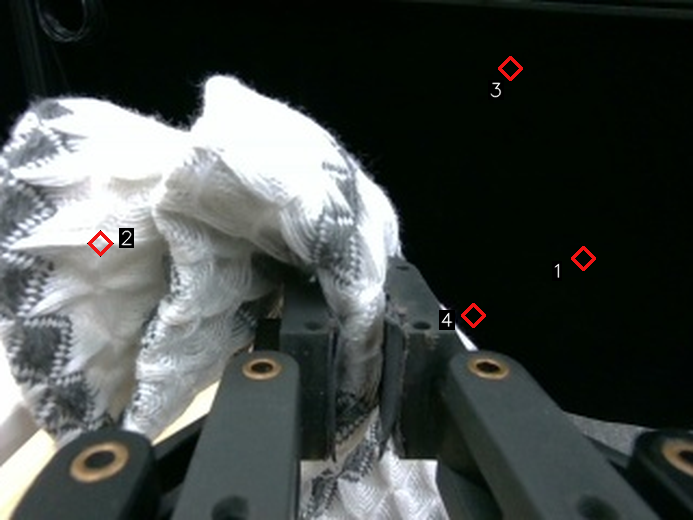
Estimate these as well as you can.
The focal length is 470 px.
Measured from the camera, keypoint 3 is 0.927 meters away.
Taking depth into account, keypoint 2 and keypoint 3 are 0.986 meters apart.
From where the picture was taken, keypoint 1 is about 1.026 meters away.
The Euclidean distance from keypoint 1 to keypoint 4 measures 0.273 meters.
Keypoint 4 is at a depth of 1.162 meters.
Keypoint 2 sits 0.084 meters from the camera.
